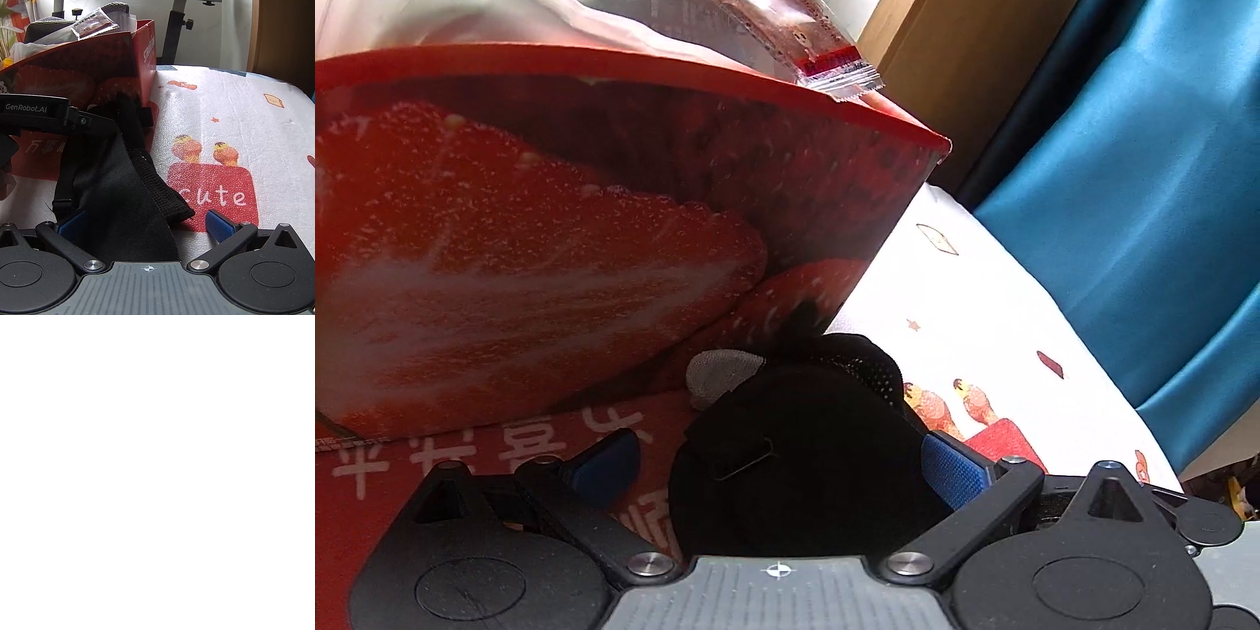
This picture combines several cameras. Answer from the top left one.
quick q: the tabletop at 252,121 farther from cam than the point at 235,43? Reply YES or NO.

NO

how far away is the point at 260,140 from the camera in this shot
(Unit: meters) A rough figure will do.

0.22 m

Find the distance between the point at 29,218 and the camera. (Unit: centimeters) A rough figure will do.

16 cm

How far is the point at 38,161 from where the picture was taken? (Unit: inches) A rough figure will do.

9 in

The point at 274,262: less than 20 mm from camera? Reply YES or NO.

NO

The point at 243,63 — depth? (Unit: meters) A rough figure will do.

0.56 m

